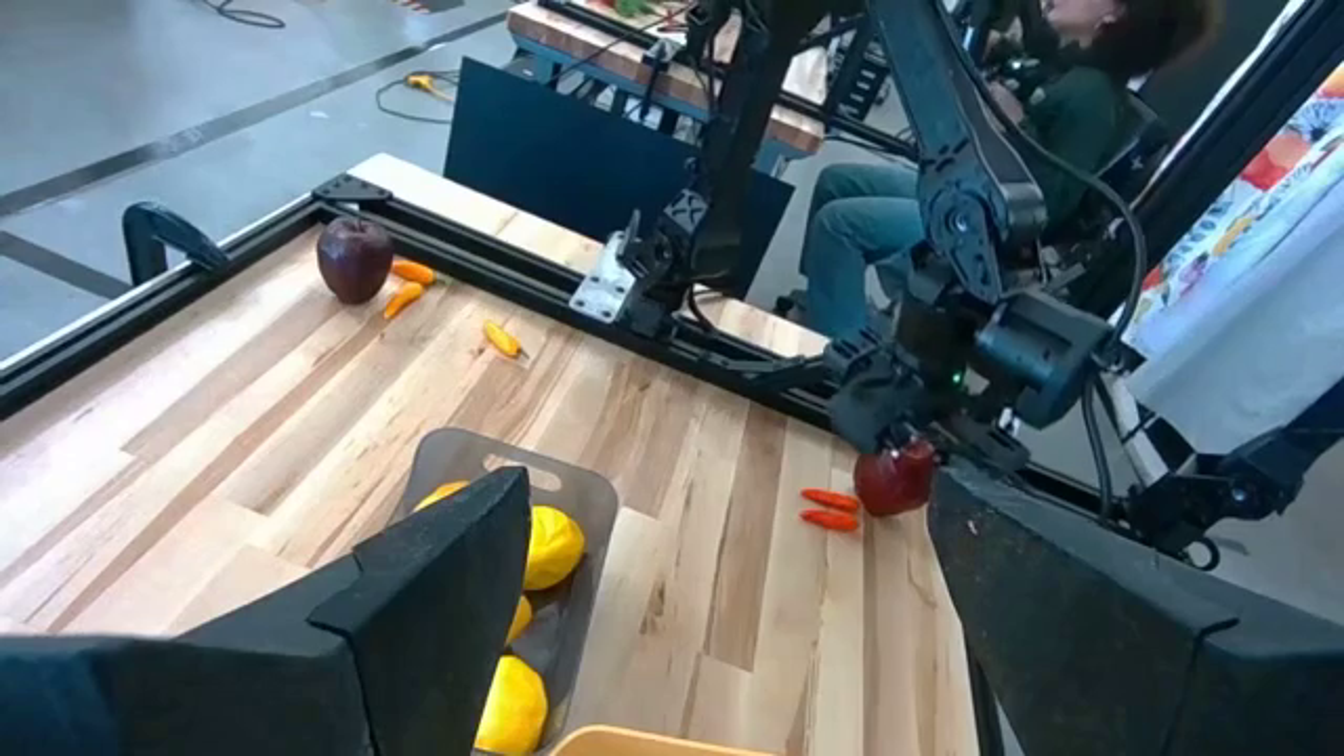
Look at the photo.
Guess how far the dark red apple @ [351, 242] is from the lens. I need it in m. Roughly is fine. Just the number. Answer: 0.61
distance from camera to the red fruit @ [893, 475] (m)? Roughly is fine. Just the number. Answer: 0.62
For the log: distance between the dark red apple @ [351, 242] and the red fruit @ [893, 475] (m)? Roughly is fine. Just the number. Answer: 0.53
How wide should I open the fingers to get around the dark red apple @ [351, 242] (m)? Roughly is fine. Just the number. Answer: 0.06
